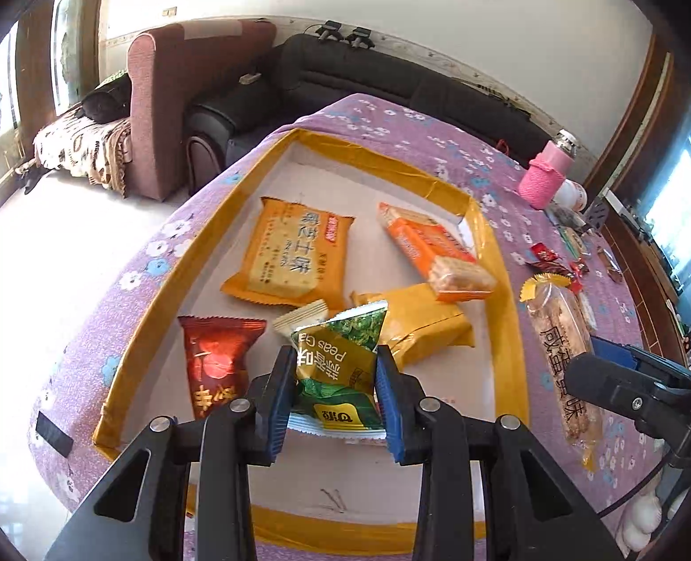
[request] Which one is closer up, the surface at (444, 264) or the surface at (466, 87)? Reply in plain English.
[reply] Of the surface at (444, 264) and the surface at (466, 87), the one in front from the camera's view is the surface at (444, 264).
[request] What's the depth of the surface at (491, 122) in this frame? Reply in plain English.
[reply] Looking through the camera, the surface at (491, 122) is about 118.7 cm away.
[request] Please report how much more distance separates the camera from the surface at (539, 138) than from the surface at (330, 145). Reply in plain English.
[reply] Along the optical axis, the surface at (539, 138) is offset behind the surface at (330, 145) by 88.9 cm.
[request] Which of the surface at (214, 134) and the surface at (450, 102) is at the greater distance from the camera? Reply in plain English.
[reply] Between the surface at (214, 134) and the surface at (450, 102), the greater distance from the camera belongs to the surface at (450, 102).
